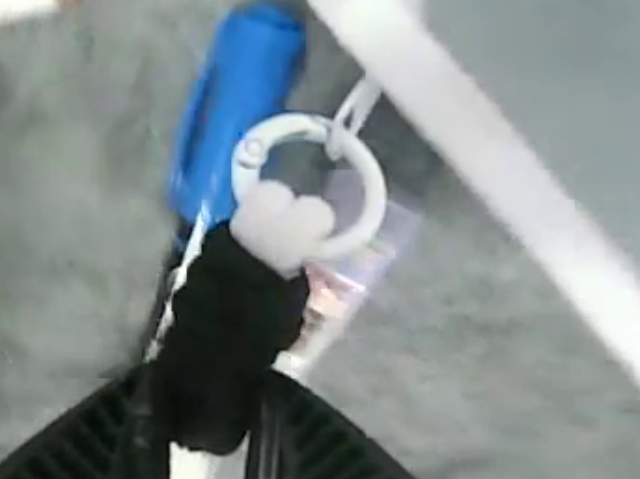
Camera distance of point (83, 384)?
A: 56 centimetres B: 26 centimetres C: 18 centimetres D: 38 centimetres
C
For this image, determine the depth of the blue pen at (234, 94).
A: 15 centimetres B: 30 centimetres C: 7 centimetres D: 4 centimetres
A
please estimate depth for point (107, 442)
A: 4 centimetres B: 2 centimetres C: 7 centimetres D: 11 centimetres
D
